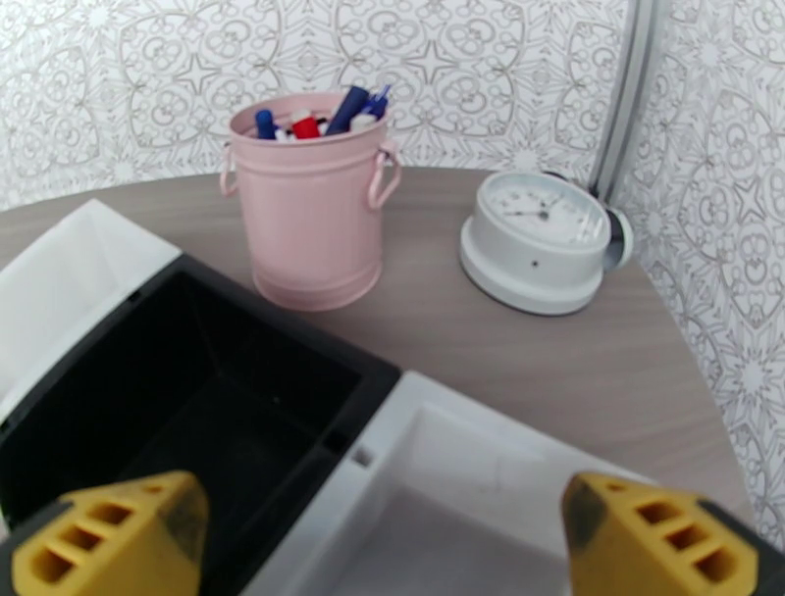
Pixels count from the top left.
Which of the gripper's sides, right or left, faces the round white clock from the wrist camera's view?
Options: right | left

right

To slide the black bin @ (186, 391) to the horizontal centre of the photo, which way should it move, left or right?
Options: right | left

right

